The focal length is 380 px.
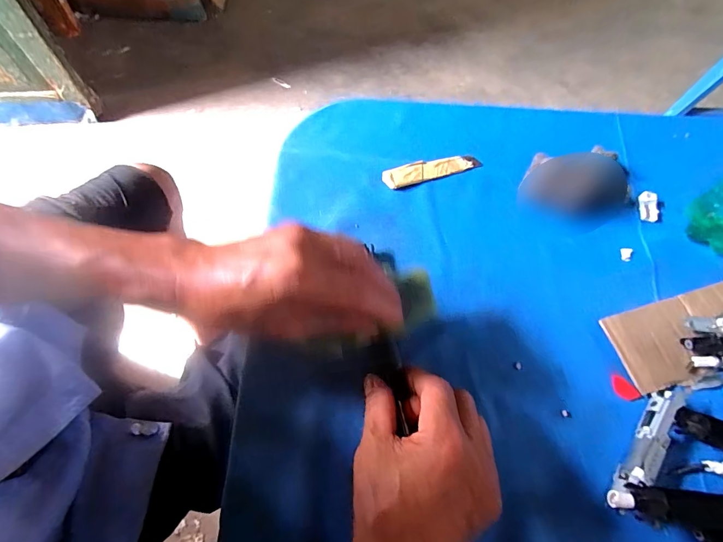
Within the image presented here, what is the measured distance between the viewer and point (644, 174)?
42.3 cm

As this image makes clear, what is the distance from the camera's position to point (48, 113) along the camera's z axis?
1.167 m

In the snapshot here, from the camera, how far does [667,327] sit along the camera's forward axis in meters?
0.337

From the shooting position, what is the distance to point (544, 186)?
393 mm

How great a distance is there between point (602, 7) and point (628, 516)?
77.94 inches

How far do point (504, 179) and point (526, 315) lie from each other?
0.154m

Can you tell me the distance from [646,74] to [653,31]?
0.221 m

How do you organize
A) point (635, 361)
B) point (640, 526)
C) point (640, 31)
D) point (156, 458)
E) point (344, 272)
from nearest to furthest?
point (344, 272) → point (640, 526) → point (635, 361) → point (156, 458) → point (640, 31)

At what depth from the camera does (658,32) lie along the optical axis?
1.679m

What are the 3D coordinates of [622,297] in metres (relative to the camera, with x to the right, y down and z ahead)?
(0.239, 0.024, 0.351)

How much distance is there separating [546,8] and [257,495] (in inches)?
74.24

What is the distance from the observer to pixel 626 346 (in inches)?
12.92

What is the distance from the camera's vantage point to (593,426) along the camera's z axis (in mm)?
303

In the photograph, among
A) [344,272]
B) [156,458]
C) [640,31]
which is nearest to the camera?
[344,272]

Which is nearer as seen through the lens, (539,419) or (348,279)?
(348,279)

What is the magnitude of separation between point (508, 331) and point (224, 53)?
5.277 ft

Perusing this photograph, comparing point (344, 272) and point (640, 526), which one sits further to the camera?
point (640, 526)

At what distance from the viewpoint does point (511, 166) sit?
416mm

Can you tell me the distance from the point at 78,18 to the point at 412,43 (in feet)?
4.072

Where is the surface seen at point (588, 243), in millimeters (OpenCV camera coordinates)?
(224, -27, 377)

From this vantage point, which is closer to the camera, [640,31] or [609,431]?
[609,431]

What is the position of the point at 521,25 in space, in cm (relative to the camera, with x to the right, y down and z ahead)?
(61.5, -94.3, 147.7)

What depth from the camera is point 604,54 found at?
162.7 centimetres
